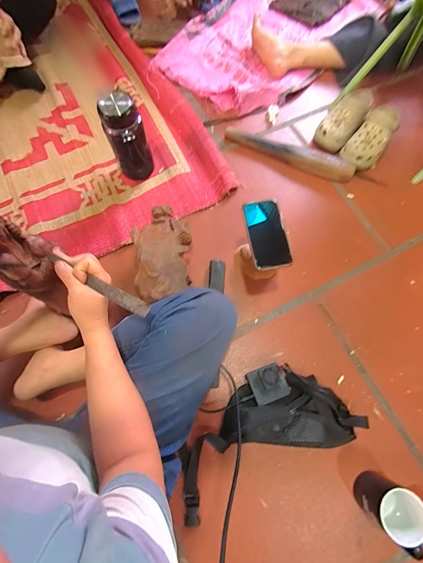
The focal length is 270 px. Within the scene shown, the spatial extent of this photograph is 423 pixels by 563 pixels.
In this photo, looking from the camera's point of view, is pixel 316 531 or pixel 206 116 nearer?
pixel 316 531

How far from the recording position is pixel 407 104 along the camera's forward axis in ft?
2.87

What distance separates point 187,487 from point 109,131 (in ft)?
2.66

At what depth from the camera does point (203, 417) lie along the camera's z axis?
589 millimetres

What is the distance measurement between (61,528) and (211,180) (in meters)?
0.77

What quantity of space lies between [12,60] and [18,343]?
0.91m

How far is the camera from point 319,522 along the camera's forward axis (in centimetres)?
52.6

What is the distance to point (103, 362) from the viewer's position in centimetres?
38.9

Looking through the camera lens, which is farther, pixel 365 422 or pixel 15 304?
pixel 15 304

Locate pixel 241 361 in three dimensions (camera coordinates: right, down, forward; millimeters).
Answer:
(70, 189, 631)

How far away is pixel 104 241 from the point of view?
2.417 ft

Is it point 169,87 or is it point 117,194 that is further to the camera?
point 169,87

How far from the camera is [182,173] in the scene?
80.3 centimetres

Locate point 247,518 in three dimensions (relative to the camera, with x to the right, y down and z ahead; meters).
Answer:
(0.072, 0.476, 0.540)

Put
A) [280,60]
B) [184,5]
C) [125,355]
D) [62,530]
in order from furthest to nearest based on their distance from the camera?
[184,5] → [280,60] → [125,355] → [62,530]

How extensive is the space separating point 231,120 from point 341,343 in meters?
0.75

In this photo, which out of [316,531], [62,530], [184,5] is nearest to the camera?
[62,530]

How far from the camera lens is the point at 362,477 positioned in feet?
1.79

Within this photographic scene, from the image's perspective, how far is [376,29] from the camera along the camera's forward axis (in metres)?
0.82

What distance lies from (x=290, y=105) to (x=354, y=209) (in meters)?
0.42

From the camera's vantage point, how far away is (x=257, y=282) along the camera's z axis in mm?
691

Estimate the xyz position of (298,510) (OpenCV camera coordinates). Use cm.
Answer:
(17.3, 45.7, 53.7)

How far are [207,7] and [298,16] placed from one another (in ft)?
1.10
